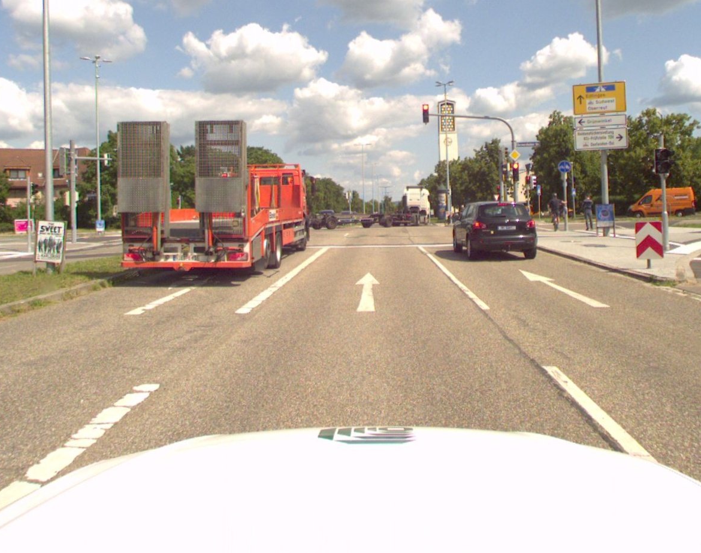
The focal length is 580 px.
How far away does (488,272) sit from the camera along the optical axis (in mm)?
12892

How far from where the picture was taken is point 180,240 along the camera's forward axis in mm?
11061

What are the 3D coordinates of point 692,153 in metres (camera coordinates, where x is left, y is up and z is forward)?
(-30.93, 11.02, 51.23)

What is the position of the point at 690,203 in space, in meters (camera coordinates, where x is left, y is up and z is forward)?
(-26.57, 5.68, 44.66)

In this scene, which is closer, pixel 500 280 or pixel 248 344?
pixel 248 344

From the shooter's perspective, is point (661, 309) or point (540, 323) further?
point (661, 309)

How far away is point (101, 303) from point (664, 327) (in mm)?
8281

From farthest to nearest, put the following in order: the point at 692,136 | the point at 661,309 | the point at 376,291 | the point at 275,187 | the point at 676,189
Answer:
the point at 692,136, the point at 676,189, the point at 275,187, the point at 376,291, the point at 661,309

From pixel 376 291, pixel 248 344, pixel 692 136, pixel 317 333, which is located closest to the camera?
pixel 248 344

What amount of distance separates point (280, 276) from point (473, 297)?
5.07m

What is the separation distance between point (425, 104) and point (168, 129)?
16.2 metres

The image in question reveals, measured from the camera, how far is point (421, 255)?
57.6ft

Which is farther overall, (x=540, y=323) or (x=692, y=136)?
(x=692, y=136)

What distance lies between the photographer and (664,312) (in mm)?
7933

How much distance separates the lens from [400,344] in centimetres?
642

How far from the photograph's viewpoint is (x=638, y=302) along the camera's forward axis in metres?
8.81

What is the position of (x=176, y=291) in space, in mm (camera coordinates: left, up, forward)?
(3279, -240, 11134)

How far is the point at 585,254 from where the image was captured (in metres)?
15.6

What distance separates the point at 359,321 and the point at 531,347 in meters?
2.43

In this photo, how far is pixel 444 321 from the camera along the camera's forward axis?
7612 millimetres

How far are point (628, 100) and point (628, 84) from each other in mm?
644

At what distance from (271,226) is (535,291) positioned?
630 centimetres

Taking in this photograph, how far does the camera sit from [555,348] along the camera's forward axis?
19.9 ft
